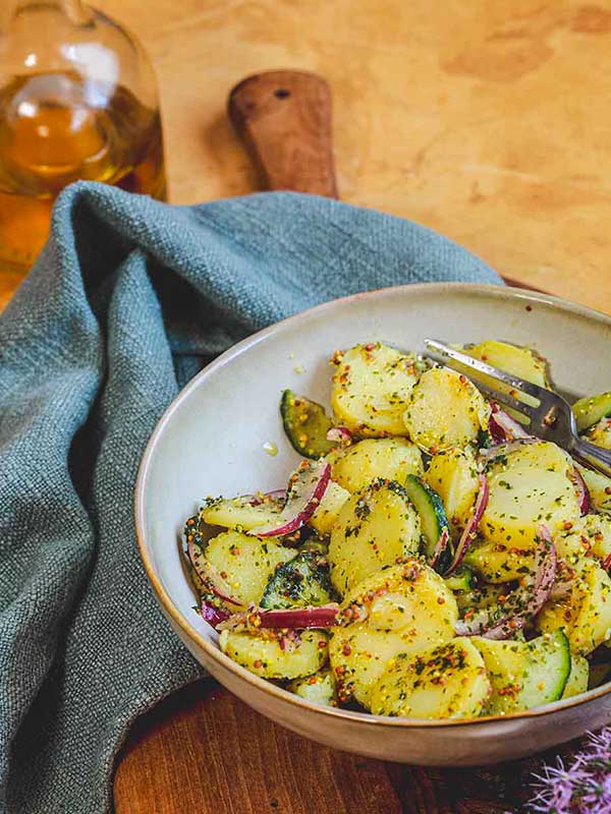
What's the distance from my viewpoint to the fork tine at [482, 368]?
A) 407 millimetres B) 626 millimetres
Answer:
B) 626 millimetres
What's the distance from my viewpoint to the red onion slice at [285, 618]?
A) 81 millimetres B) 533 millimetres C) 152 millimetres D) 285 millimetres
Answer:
B) 533 millimetres
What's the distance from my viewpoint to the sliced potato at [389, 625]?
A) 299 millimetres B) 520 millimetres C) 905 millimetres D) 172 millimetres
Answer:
B) 520 millimetres
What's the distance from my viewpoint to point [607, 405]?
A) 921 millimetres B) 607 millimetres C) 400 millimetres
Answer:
B) 607 millimetres
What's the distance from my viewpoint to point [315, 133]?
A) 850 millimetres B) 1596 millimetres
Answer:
A) 850 millimetres
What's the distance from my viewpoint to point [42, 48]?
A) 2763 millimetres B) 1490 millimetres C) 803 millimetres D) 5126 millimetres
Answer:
C) 803 millimetres
